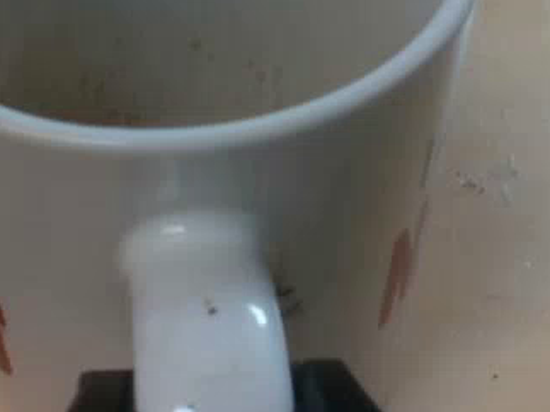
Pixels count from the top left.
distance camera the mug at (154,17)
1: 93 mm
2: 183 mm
2: 183 mm
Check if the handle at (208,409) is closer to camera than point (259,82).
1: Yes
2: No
1: Yes
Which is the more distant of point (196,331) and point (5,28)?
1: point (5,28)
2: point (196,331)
1: point (5,28)
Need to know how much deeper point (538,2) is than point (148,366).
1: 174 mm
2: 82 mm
1: 174 mm
